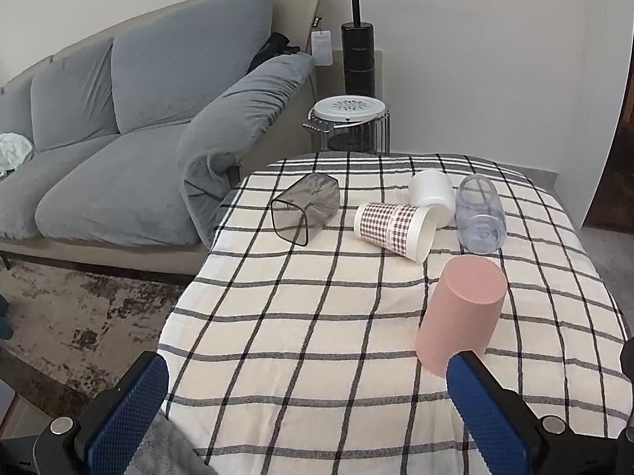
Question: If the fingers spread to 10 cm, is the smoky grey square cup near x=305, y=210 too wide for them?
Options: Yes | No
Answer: No

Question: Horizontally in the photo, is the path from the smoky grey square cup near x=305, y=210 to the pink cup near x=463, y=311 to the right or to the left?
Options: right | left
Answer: right

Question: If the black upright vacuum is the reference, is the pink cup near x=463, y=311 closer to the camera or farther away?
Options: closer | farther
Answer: closer

